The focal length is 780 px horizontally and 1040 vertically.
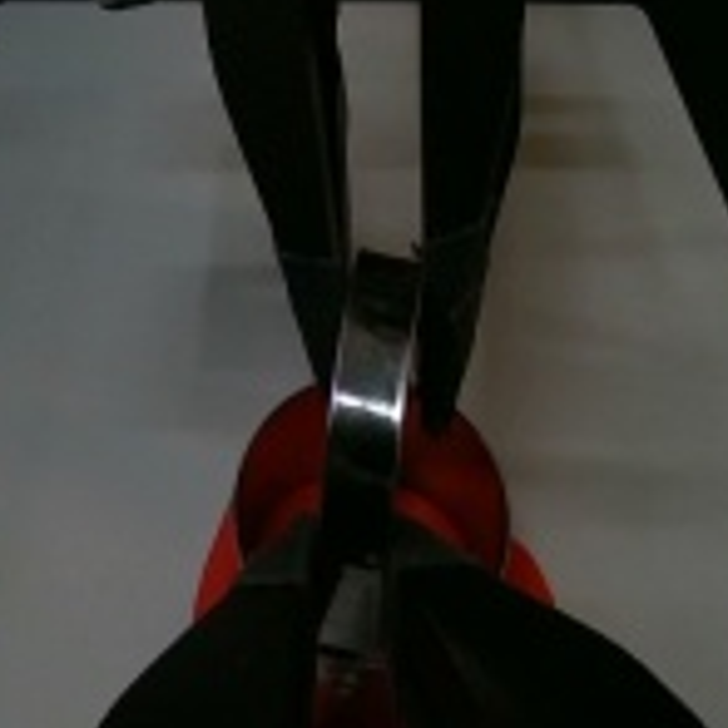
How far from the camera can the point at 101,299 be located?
0.202 m

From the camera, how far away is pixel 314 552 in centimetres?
12.6

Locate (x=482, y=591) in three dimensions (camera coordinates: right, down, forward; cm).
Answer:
(1.7, 2.5, 11.2)

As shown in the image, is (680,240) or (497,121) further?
(680,240)

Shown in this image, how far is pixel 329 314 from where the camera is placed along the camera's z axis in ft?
0.508

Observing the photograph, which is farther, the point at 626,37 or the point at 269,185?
the point at 626,37

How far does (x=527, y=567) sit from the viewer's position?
161 mm

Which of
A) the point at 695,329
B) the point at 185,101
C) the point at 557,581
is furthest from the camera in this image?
the point at 185,101

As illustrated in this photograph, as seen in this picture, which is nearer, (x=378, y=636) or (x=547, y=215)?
(x=378, y=636)

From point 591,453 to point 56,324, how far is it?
135mm

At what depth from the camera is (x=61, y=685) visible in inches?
5.90

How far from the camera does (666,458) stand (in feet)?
0.598

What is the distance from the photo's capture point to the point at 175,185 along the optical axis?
0.739 feet

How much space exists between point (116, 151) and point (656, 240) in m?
0.156

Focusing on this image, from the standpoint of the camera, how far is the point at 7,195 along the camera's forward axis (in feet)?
0.722

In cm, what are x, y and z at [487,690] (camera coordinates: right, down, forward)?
(1.4, 2.8, 8.7)

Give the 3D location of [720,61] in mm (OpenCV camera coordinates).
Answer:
(119, -75, 271)

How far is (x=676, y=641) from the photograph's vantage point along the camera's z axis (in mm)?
158

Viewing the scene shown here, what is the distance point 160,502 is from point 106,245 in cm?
6.7

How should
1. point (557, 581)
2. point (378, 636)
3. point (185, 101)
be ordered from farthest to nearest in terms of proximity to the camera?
point (185, 101)
point (557, 581)
point (378, 636)

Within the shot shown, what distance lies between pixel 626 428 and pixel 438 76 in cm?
8.2

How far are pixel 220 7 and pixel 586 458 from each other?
0.108 meters

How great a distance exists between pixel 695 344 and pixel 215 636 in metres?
0.147
